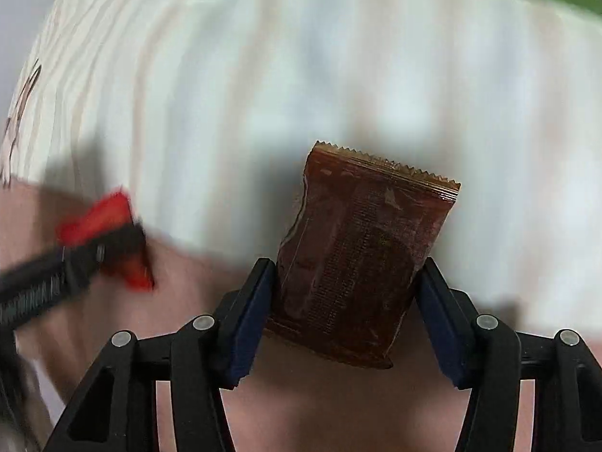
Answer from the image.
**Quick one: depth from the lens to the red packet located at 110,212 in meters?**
0.129 m

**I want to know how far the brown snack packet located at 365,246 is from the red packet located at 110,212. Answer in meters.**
0.144 m

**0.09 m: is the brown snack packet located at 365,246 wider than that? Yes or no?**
No

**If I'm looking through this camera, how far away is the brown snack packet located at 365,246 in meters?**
0.095 m

